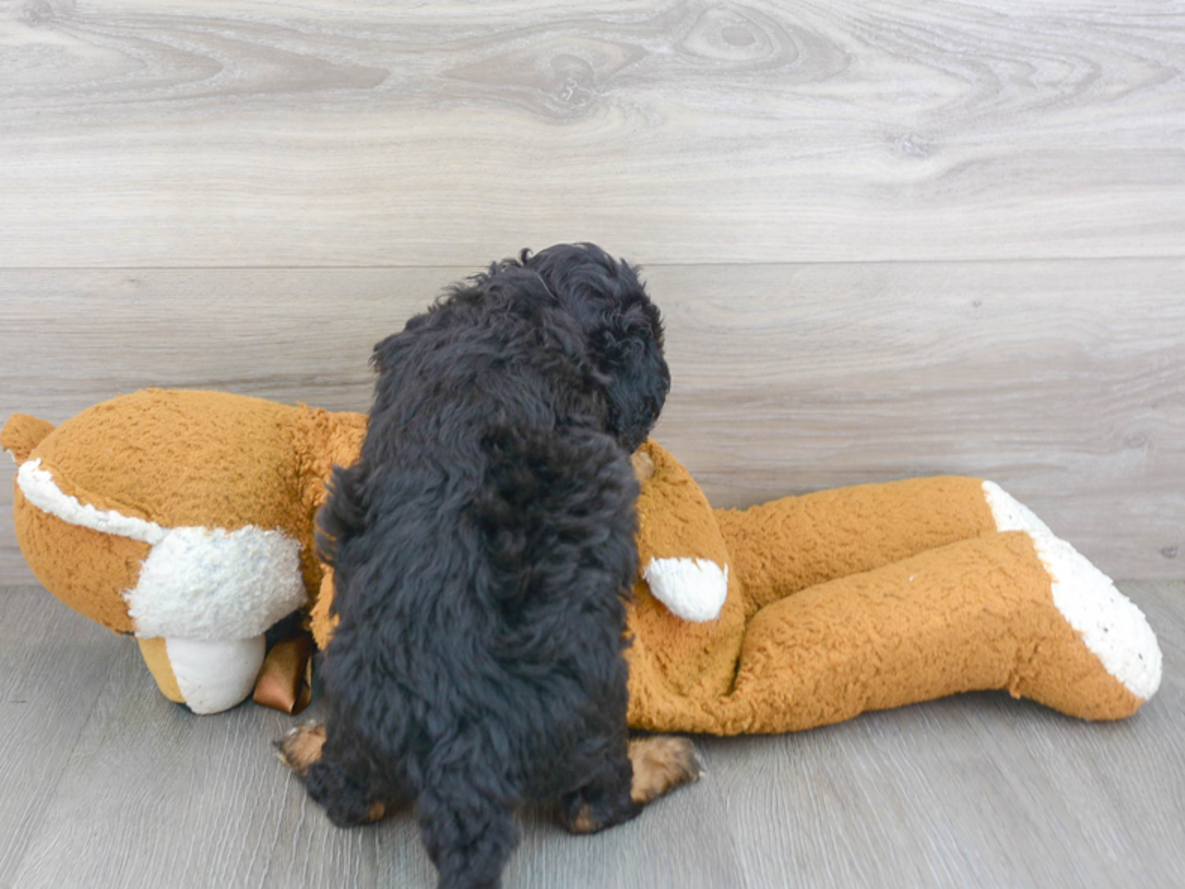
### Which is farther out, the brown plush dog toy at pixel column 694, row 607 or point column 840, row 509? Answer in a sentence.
Depth comparison of the brown plush dog toy at pixel column 694, row 607 and point column 840, row 509: the farther is point column 840, row 509.

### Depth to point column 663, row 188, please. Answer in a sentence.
The camera sees point column 663, row 188 at a depth of 860 millimetres.

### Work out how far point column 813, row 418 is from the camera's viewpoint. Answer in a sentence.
The distance between the camera and point column 813, row 418 comes out to 918 millimetres.

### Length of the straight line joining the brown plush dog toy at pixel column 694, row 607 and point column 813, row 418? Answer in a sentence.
A string stretched from the brown plush dog toy at pixel column 694, row 607 to point column 813, row 418 would measure 244 millimetres.

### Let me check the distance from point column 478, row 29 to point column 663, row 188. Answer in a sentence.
The distance from point column 478, row 29 to point column 663, row 188 is 173 millimetres.

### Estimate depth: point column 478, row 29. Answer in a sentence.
From the viewpoint of this photo, point column 478, row 29 is 833 millimetres away.

